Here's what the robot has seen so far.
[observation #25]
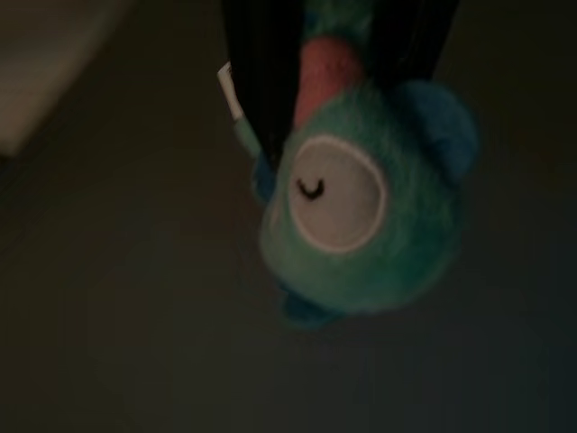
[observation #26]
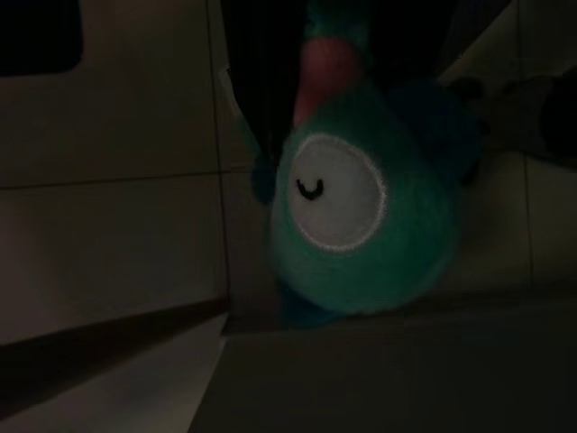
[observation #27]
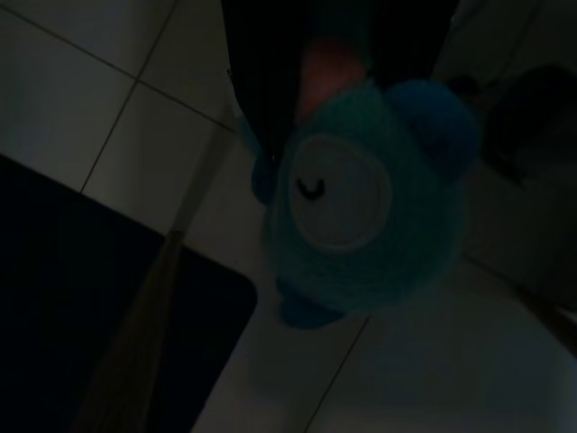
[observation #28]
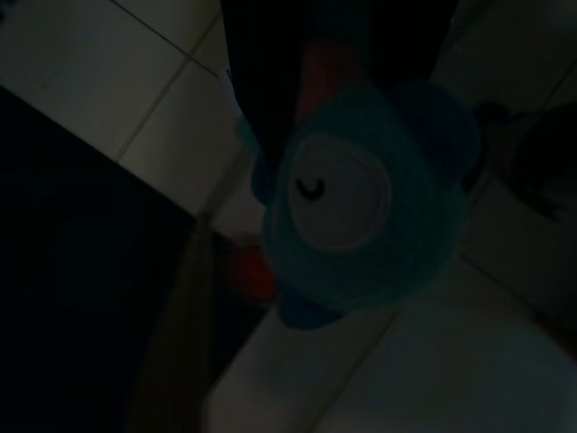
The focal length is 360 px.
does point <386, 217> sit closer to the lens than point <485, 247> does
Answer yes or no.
yes
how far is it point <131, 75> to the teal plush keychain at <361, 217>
29.2 in
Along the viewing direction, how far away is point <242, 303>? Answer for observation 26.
26.5 in
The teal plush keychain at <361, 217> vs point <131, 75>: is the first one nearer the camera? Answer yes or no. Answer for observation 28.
yes
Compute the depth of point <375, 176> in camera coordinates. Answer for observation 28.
3.0 in
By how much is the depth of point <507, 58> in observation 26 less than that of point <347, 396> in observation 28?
4.3 in
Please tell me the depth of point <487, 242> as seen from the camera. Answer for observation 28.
27.7 in
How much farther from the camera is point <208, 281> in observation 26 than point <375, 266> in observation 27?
22.9 in
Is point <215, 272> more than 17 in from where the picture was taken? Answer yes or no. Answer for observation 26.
yes
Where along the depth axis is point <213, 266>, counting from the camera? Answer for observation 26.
26.7 in
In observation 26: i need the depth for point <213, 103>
25.9 in
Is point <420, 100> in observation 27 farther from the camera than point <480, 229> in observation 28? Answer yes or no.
no
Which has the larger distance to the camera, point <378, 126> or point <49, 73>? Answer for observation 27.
point <49, 73>
